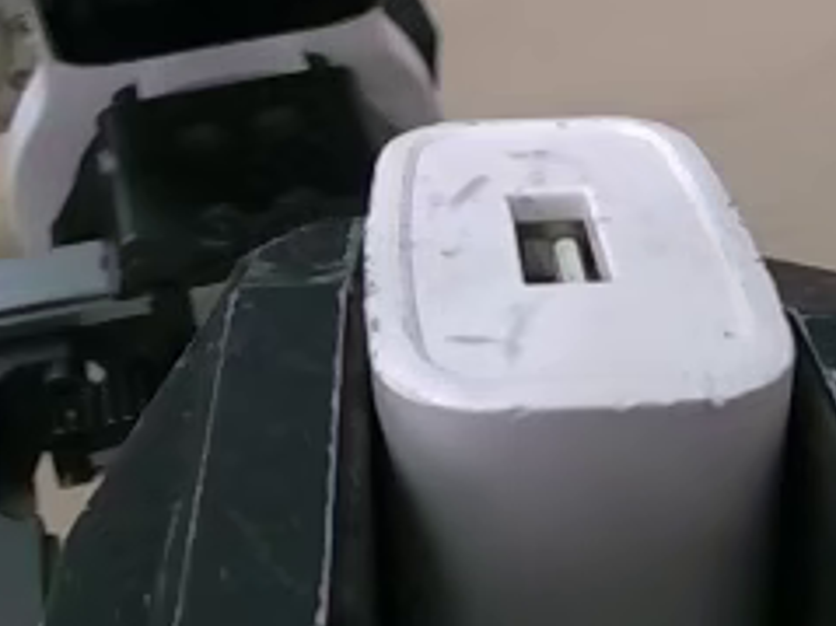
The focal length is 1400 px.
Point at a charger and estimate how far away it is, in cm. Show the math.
Position in the image: (578, 347)
Endpoints: (393, 537), (770, 526)
Size in the image = √((770 − 393)² + (537 − 526)²) = 377 px
Real size ≈ 2.0 cm
Distance from the camera = focal length × real size ÷ size in the image = 1400 × 2.0 ÷ 377 = 7.4 cm
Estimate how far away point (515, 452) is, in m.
0.068
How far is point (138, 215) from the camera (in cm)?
18.2
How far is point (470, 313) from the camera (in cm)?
7.4
